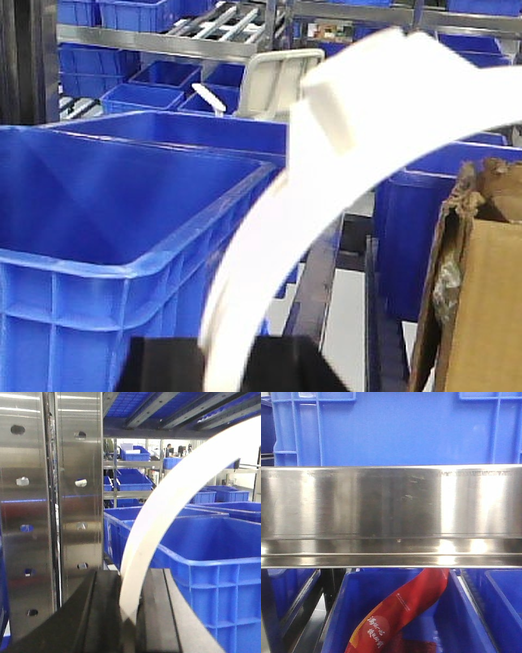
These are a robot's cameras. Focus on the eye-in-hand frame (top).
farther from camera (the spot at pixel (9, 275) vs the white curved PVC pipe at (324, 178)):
The spot at pixel (9, 275)
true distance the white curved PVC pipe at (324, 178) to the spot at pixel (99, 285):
21.4 centimetres
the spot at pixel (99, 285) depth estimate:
29.3 centimetres
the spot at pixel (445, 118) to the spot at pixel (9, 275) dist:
24.9 centimetres
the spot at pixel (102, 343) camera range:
30.2 centimetres
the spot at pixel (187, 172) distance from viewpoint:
68.2 centimetres
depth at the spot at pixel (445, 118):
10.0 centimetres
